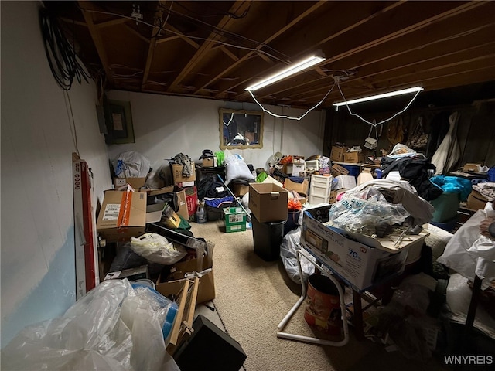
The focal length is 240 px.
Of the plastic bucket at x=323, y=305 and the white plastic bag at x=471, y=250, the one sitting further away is the plastic bucket.
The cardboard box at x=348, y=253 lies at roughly four feet from the camera.
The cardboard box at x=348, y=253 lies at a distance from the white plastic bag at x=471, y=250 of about two feet.
